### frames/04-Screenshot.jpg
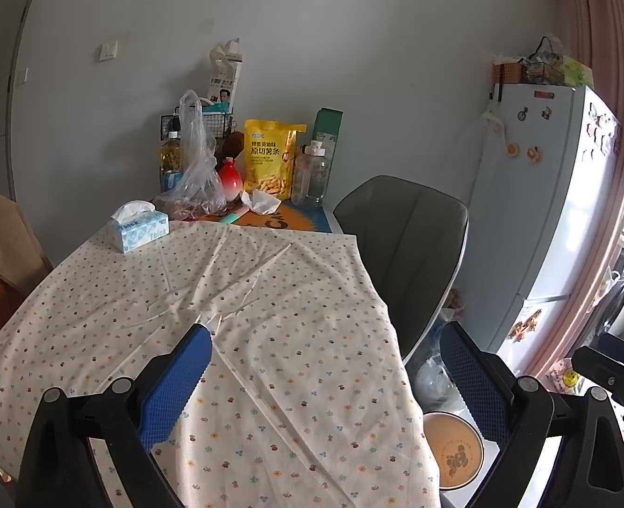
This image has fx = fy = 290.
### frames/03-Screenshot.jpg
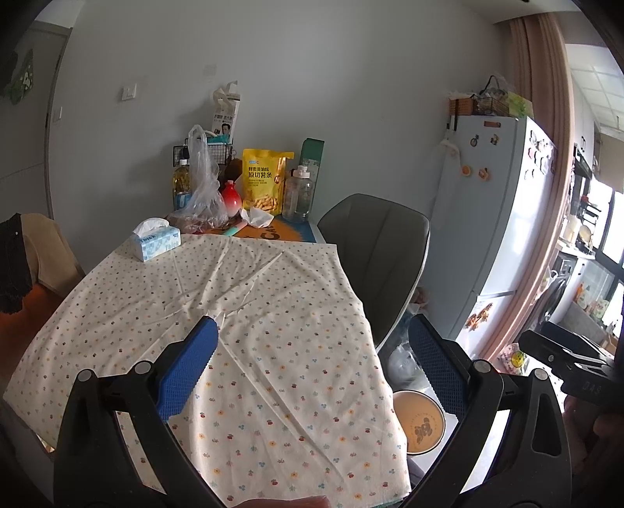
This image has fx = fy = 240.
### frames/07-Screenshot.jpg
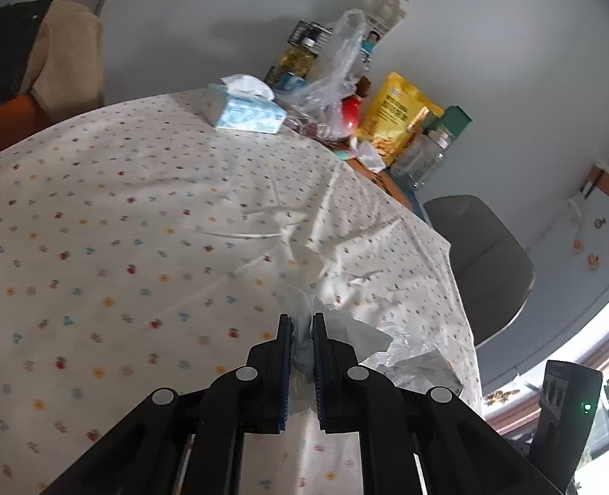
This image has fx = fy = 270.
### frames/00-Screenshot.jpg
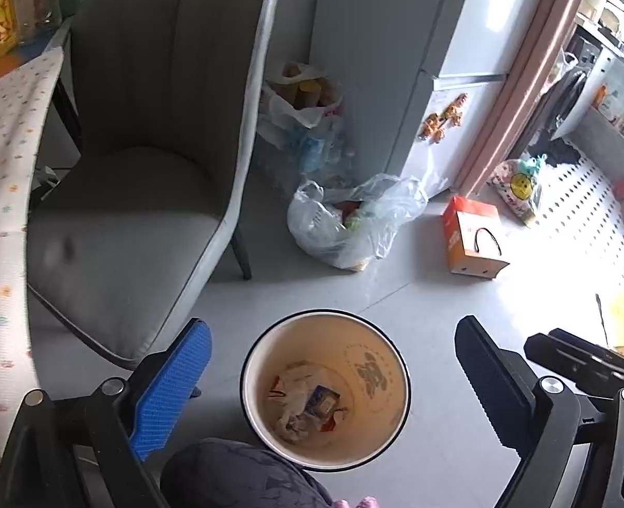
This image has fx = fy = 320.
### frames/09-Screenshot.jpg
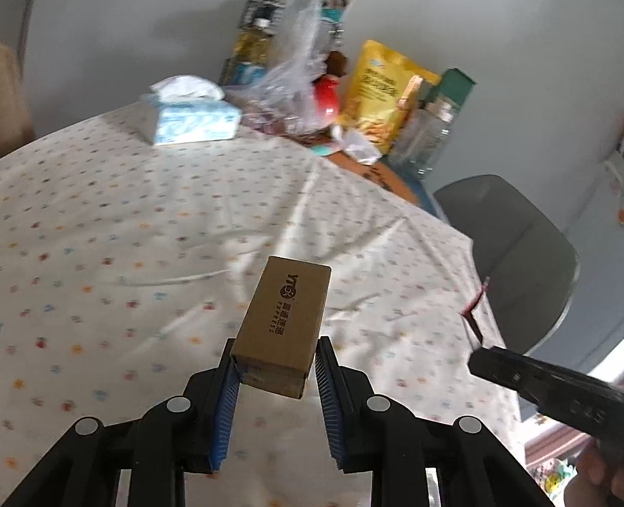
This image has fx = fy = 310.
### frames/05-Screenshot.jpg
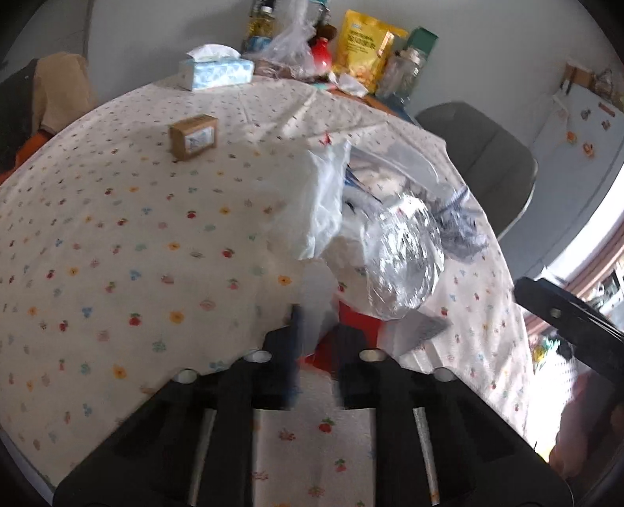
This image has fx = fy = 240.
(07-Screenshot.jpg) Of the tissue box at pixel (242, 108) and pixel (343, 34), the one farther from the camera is pixel (343, 34).
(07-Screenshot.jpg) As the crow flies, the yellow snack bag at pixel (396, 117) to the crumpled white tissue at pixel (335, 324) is 77.3 centimetres.
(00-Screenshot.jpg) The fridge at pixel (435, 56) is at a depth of 59.5 centimetres.
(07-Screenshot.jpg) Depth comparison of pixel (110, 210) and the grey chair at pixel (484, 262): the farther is the grey chair at pixel (484, 262).
